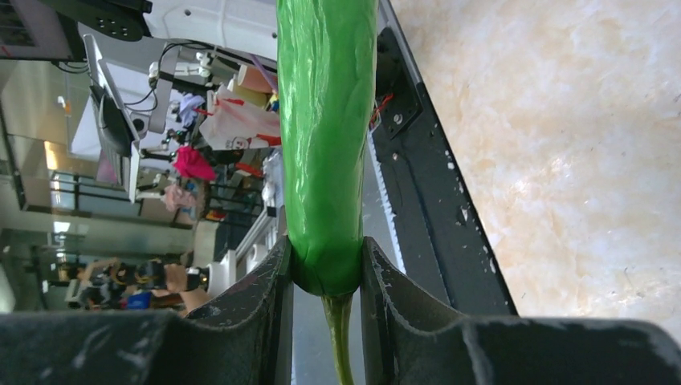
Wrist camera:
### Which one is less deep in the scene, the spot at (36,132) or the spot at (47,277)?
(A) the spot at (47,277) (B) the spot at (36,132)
(B) the spot at (36,132)

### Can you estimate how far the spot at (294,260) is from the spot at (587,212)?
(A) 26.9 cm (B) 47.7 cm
(A) 26.9 cm

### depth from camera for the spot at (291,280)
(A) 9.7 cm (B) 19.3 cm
(A) 9.7 cm

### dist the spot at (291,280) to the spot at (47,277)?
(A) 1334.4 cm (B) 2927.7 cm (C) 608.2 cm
(C) 608.2 cm

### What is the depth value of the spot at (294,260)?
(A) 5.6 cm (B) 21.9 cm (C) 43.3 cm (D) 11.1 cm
(D) 11.1 cm

